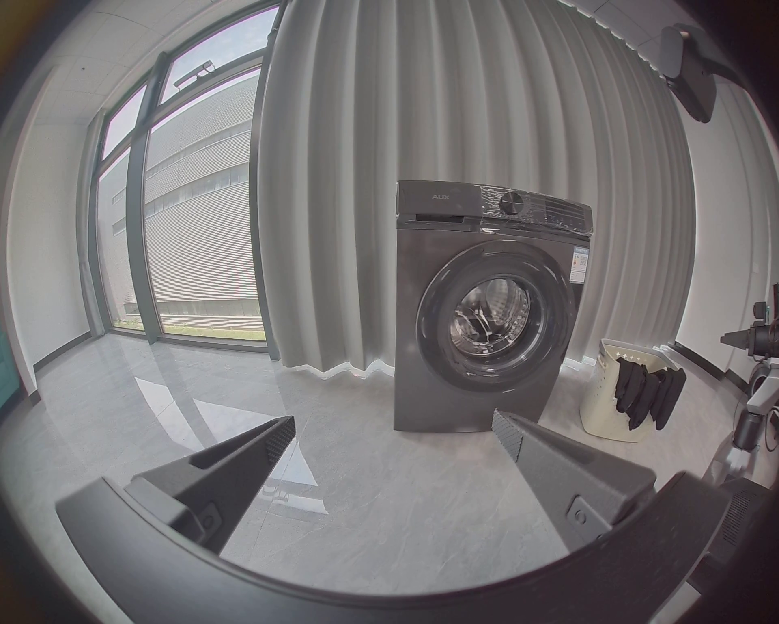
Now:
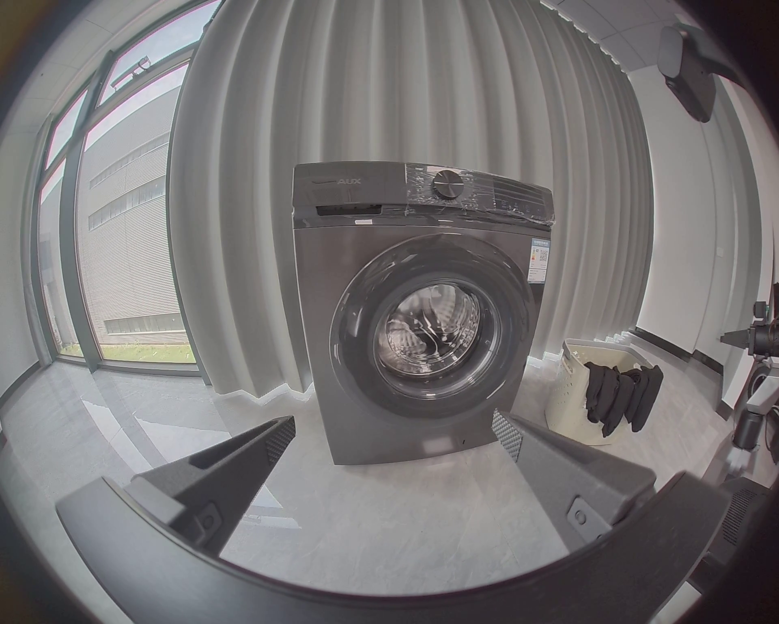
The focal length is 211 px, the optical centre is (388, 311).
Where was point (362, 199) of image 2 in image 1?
[449, 211]
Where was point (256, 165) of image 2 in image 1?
[338, 170]
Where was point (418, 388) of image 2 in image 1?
[479, 366]
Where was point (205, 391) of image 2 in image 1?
[269, 364]
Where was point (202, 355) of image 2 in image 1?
[275, 330]
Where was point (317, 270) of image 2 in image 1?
[411, 261]
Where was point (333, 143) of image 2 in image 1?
[407, 150]
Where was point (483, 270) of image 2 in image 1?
[535, 270]
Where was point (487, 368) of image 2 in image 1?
[534, 350]
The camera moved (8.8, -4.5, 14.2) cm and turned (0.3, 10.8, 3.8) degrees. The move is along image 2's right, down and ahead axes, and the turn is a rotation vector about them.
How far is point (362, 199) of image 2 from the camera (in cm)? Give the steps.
Same point in image 1: (449, 211)
Lens distortion: too large to triangulate
Depth by eye ≈ 35.1 cm
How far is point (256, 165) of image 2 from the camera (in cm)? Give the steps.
Same point in image 1: (338, 170)
Lens distortion: too large to triangulate
Depth by eye ≈ 61.5 cm
